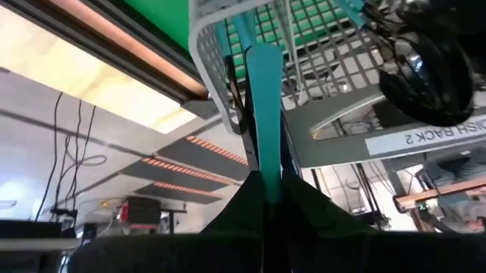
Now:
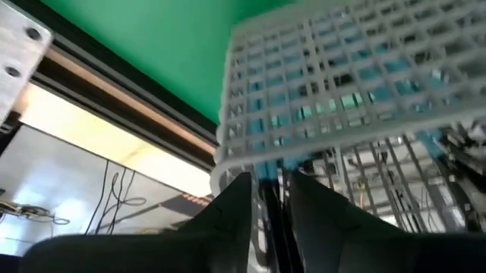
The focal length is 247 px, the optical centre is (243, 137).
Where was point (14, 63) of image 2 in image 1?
out of view
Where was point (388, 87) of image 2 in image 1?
out of view
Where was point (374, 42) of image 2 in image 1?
out of view
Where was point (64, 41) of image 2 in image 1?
out of view
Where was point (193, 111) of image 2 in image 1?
[156, 28]
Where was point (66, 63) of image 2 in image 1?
out of view
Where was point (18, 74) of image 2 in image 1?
out of view
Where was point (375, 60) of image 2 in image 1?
out of view
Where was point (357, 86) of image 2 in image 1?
out of view
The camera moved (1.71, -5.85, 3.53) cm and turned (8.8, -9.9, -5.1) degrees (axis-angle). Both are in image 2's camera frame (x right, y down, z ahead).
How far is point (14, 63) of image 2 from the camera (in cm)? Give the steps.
In image 1: out of view, so can't triangulate
Depth ~ 21.9 cm
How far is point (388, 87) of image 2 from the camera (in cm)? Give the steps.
In image 1: out of view, so can't triangulate
Depth ~ 10.7 cm
